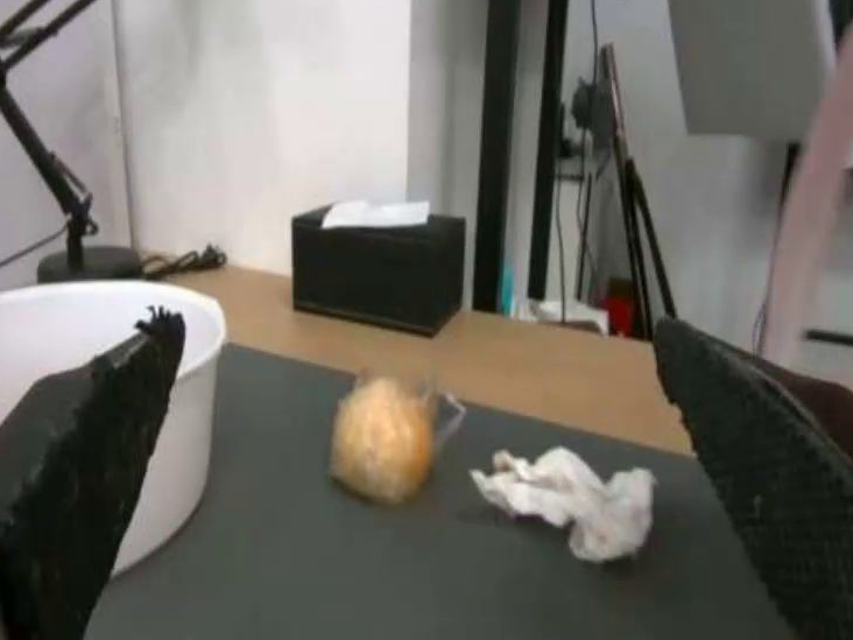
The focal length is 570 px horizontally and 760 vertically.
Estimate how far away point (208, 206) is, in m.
0.944
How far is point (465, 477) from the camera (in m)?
0.435
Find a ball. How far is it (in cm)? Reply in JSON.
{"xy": [383, 436], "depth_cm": 39.7}
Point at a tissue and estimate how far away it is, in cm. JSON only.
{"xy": [573, 496], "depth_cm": 38.3}
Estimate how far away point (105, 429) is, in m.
0.092
